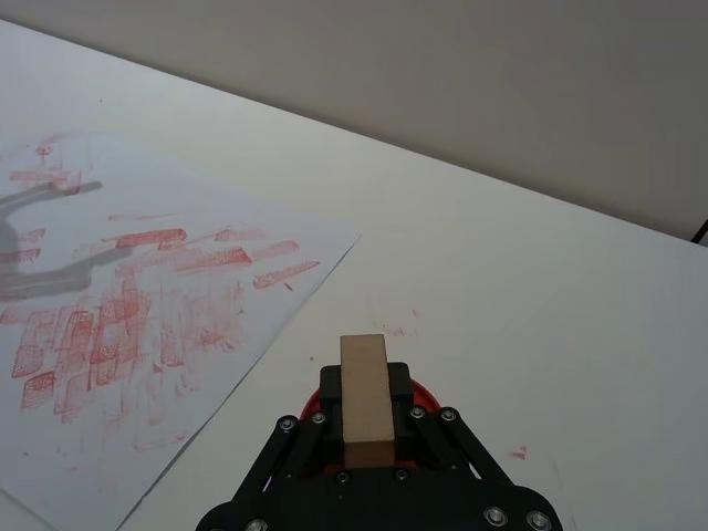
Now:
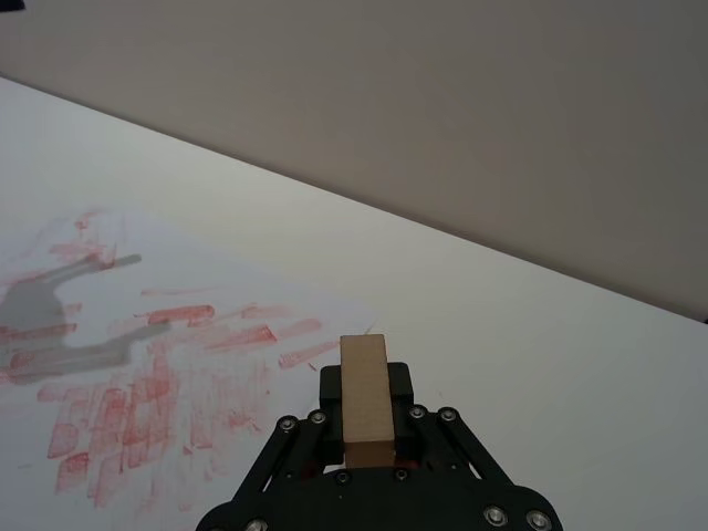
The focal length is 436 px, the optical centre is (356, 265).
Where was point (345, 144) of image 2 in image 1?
[324, 61]
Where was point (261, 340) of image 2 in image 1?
[235, 261]
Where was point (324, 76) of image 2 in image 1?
out of view
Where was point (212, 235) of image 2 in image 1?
[184, 159]
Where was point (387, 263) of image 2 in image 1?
[369, 185]
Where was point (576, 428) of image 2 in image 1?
[560, 342]
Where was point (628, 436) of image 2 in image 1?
[612, 348]
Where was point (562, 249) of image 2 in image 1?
[553, 169]
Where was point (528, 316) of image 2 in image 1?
[514, 236]
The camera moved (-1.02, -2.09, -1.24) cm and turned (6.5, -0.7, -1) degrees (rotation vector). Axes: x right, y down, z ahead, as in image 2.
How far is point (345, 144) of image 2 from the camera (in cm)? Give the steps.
Match in image 1: (324, 61)
Lens distortion: small
Without the rotation = (324, 61) rotated by (-6.5, 0.7, 1) degrees = (334, 118)
Disparity in y = 118 - 144 = -26 px
Pixels from centre = 118 - 265 = -147 px
Depth = (focal length · move down - pixels from centre · move ahead) / disparity = (436 · (-2.09) - (-147) · (-1.24)) / (-26) = (-911.24 - 182.28) / (-26) = -1093.52 / (-26) = 42.1 cm
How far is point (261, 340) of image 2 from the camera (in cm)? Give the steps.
Match in image 1: (235, 261)
Lens distortion: small
Without the rotation = (235, 261) rotated by (-6.5, 0.7, 1) degrees = (240, 308)
Disparity in y = 308 - 340 = -32 px
Pixels from centre = 308 - 265 = 43 px
Depth = (focal length · move down - pixels from centre · move ahead) / disparity = (436 · (-2.09) - 43 · (-1.24)) / (-32) = (-911.24 - (-53.32)) / (-32) = -857.92 / (-32) = 26.8 cm
